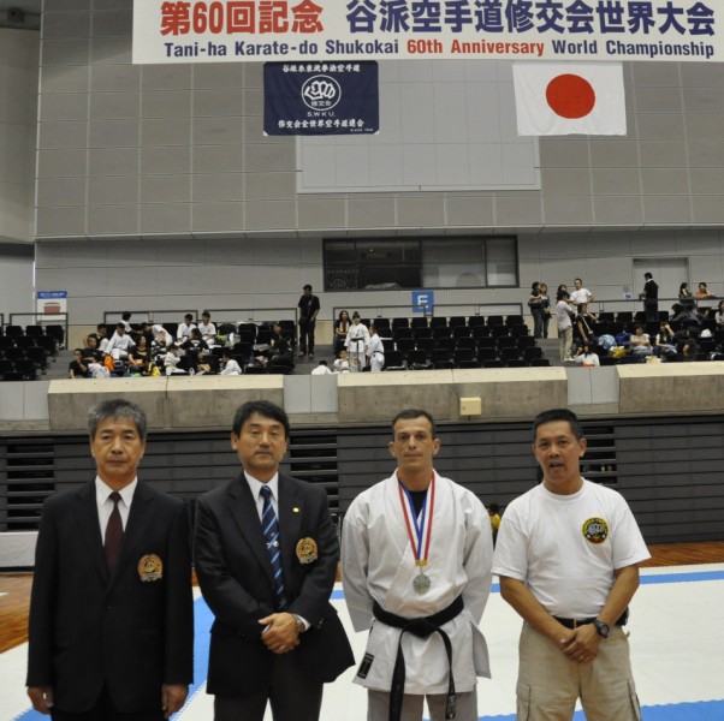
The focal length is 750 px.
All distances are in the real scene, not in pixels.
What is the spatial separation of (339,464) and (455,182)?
951 centimetres

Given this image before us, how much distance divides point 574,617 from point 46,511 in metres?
2.35

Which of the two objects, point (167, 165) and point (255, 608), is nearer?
point (255, 608)

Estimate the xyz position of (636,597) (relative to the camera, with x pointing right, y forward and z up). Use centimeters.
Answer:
(309, 845, -267)

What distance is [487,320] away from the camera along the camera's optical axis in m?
18.7

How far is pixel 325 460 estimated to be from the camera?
14508 mm

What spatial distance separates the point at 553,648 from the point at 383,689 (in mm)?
786

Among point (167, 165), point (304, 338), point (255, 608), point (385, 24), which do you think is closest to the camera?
point (255, 608)

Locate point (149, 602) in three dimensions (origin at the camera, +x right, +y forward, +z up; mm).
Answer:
(-891, 3150, -1017)

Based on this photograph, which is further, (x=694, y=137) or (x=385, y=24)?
(x=694, y=137)

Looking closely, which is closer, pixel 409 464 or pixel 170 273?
pixel 409 464

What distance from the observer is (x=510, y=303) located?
819 inches

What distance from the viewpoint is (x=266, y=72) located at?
12539 millimetres

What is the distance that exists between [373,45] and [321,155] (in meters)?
9.37

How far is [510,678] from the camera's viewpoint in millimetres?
5707

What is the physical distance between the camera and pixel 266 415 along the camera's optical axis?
3502mm

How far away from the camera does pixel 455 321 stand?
58.5ft

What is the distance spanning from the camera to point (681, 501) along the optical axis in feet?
48.2

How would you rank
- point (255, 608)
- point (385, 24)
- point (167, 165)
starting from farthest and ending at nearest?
point (167, 165), point (385, 24), point (255, 608)

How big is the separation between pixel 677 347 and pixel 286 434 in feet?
46.2

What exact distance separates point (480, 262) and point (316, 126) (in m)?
9.68

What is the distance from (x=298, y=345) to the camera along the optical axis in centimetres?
1784

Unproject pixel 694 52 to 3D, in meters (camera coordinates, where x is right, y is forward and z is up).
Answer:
(5.05, 11.40, 4.68)
